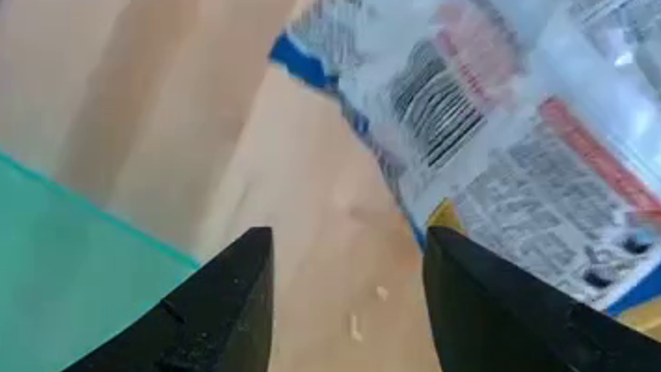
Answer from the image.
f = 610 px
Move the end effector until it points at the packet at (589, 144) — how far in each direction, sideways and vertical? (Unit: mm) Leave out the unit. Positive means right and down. (42, -19)
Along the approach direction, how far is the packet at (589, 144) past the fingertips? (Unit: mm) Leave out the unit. 9
